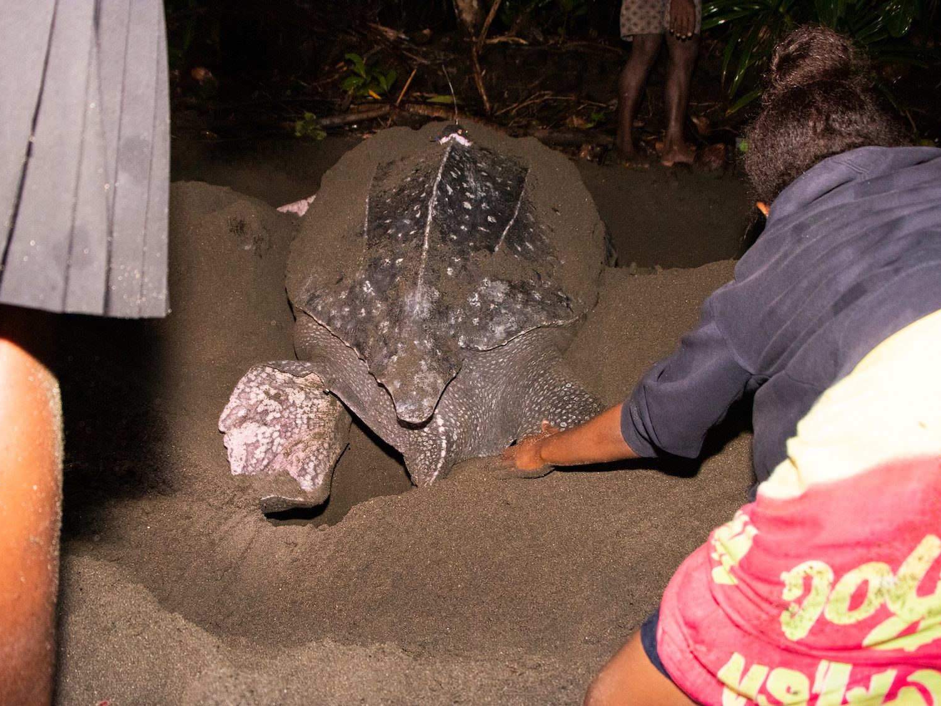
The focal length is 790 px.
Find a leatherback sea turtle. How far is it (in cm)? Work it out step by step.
Location: (425, 309)
Edges: (260, 502), (561, 157)
Apparent size = √((561 - 260)² + (502 - 157)²) = 458 px
Actual size ≈ 112.0 cm
Depth = focal length · actual size / apparent size = 790 · 112.0 / 458 = 193.2 cm
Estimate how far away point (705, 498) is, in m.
1.55
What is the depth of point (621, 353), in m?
1.95
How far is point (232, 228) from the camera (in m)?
2.23
